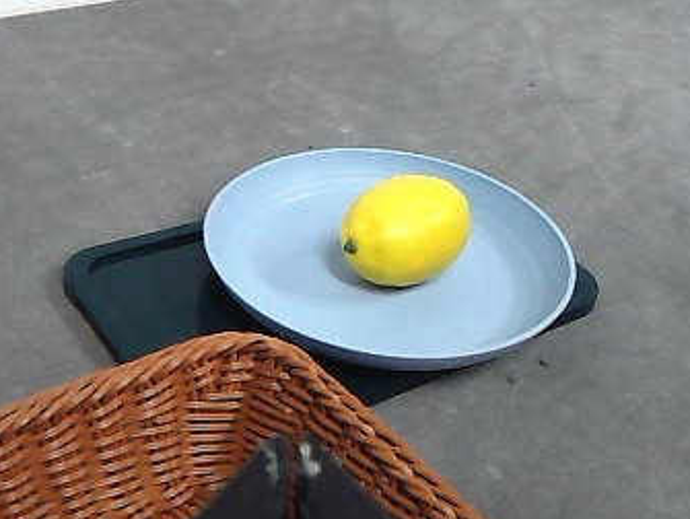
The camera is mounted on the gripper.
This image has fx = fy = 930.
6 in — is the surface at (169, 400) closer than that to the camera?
no
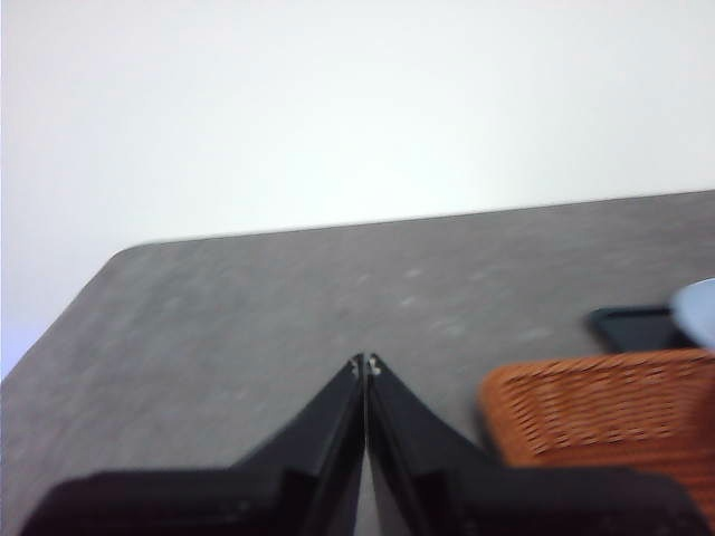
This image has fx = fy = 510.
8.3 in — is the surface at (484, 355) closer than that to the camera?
no
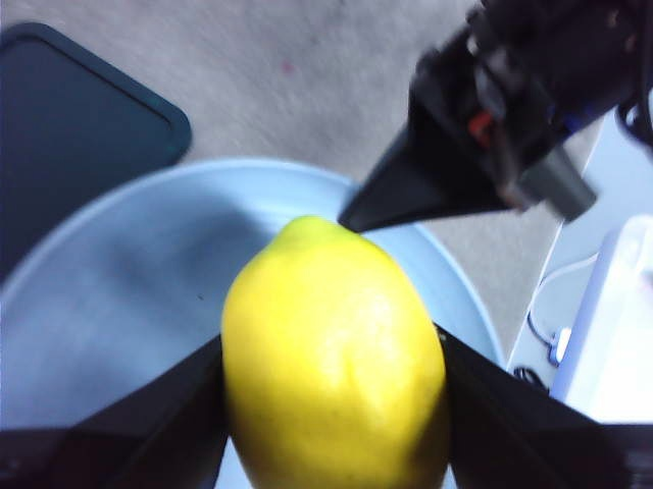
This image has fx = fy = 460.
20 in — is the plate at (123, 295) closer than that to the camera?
yes
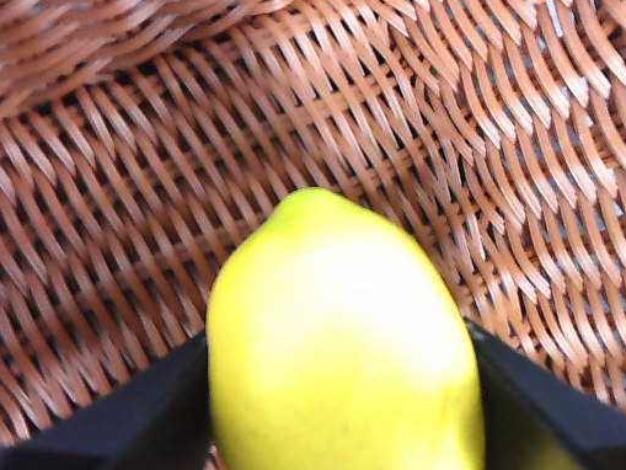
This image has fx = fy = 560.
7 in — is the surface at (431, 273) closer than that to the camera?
yes
